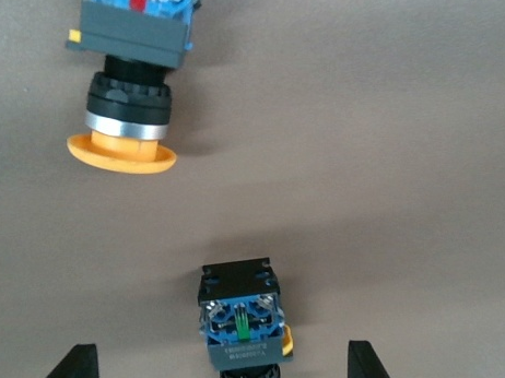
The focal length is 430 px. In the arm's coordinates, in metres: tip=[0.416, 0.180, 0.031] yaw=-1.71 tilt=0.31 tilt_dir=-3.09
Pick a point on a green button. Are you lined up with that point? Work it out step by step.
Green button: pixel (246, 351)
Spot straight below the gripper: (225, 322)
Offset right in the image ≈ 0.008 m
Offset up in the image ≈ -0.015 m
Image right, in the arm's axes = (cos(yaw), sin(yaw)) = (cos(-1.71), sin(-1.71)) = (-0.139, -0.990)
Image up, in the arm's axes = (-sin(yaw), cos(yaw)) = (0.990, -0.139)
Move = offset right × image right + offset up × image up = 0.008 × (-0.139, -0.990) + (-0.015) × (0.990, -0.139) = (-0.016, -0.006) m
Target = tip + move = (0.416, 0.180) + (-0.016, -0.006) = (0.400, 0.174) m
Length of the move = √((-0.016)² + (-0.006)²) = 0.017 m
Lined up (within 0.02 m)? 0.017 < 0.02, so yes
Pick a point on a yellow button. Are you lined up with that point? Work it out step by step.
Yellow button: pixel (129, 44)
Spot straight below the gripper: (225, 322)
Offset right in the image ≈ -0.027 m
Offset up in the image ≈ 0.112 m
Image right, in the arm's axes = (cos(yaw), sin(yaw)) = (cos(-1.71), sin(-1.71)) = (-0.139, -0.990)
Image up, in the arm's axes = (-sin(yaw), cos(yaw)) = (0.990, -0.139)
Move = offset right × image right + offset up × image up = -0.027 × (-0.139, -0.990) + 0.112 × (0.990, -0.139) = (0.115, 0.011) m
Target = tip + move = (0.416, 0.180) + (0.115, 0.011) = (0.531, 0.191) m
Length of the move = √(0.115² + 0.011²) = 0.116 m
Lined up (within 0.02 m)? 0.116 ≥ 0.02, so no
